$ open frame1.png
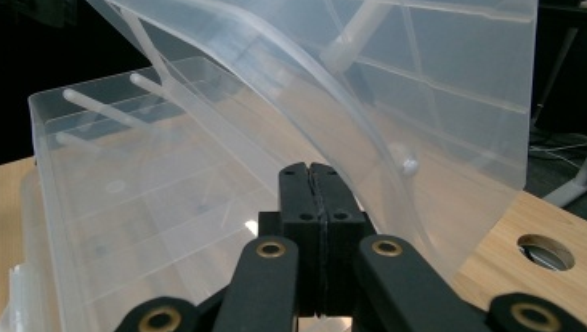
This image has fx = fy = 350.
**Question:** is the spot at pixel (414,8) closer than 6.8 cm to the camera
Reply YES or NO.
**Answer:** NO

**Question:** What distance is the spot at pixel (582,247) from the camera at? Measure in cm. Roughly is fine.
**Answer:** 37

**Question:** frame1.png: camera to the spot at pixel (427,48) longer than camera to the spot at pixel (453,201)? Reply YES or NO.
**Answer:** NO

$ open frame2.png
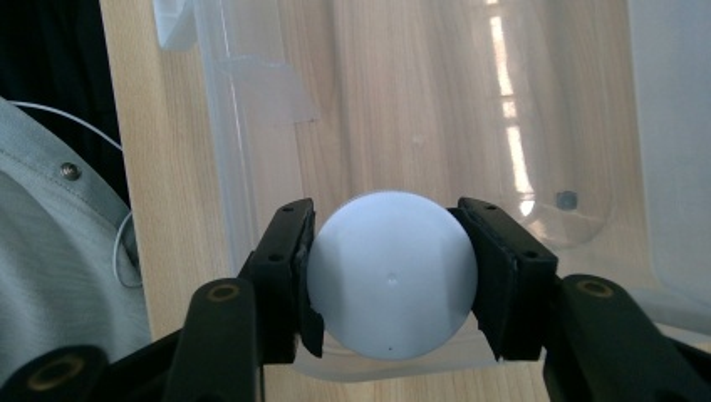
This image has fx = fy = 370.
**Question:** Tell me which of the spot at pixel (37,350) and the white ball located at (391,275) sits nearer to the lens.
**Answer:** white ball located at (391,275)

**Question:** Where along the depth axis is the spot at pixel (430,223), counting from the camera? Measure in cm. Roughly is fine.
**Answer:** 8

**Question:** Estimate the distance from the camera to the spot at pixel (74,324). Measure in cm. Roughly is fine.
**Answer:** 24

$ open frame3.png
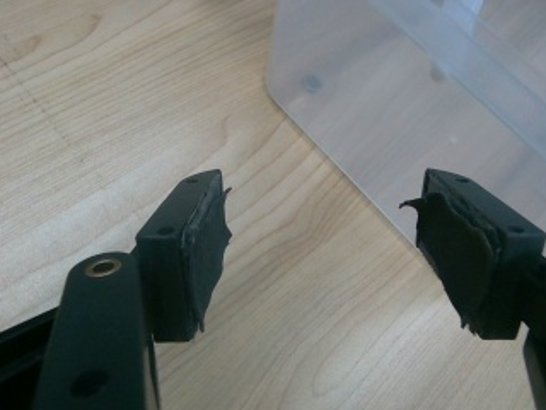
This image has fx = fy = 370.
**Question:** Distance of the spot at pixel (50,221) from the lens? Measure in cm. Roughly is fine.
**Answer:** 17

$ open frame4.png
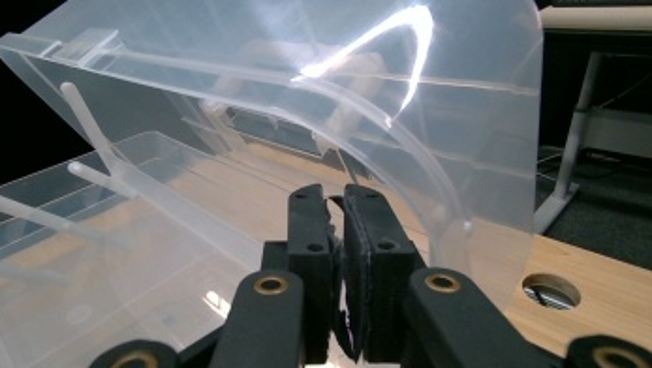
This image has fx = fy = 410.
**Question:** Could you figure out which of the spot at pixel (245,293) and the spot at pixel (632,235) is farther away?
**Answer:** spot at pixel (632,235)

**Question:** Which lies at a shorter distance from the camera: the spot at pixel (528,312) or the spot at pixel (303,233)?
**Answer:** spot at pixel (303,233)

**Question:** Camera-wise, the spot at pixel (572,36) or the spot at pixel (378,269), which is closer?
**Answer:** spot at pixel (378,269)

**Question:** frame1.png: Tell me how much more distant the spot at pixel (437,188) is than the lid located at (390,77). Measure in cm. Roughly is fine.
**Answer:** 3

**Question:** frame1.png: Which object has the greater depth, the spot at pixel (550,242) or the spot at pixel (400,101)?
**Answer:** spot at pixel (550,242)

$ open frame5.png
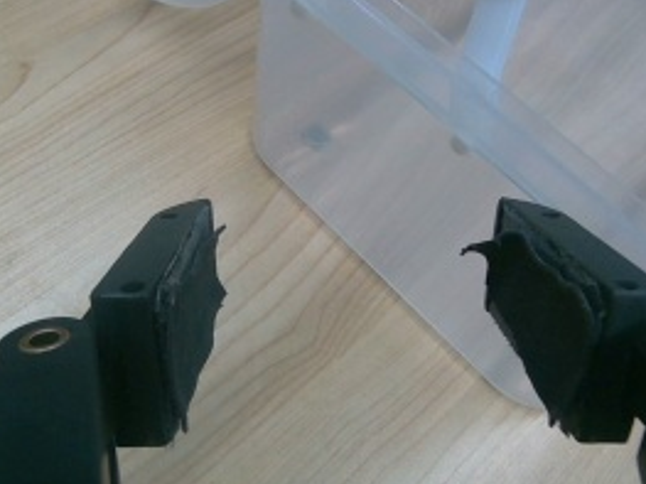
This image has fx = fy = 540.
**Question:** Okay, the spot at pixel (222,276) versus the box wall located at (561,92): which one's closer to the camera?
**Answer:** spot at pixel (222,276)

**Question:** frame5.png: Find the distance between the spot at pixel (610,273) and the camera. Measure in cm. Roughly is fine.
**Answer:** 8

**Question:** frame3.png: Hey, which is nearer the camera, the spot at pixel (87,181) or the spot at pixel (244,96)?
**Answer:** spot at pixel (87,181)

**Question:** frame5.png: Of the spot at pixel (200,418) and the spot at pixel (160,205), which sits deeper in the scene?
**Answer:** spot at pixel (160,205)

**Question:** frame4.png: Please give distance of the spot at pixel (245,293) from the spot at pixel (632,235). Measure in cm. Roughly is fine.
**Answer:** 179

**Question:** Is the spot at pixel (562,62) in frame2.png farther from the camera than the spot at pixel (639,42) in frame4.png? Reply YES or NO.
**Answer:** NO

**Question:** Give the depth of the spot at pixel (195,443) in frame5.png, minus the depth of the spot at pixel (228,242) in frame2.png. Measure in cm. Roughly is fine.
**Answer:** -4

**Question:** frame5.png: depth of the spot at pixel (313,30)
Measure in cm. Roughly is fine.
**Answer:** 16

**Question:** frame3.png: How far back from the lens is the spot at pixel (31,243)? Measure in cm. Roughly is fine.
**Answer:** 16

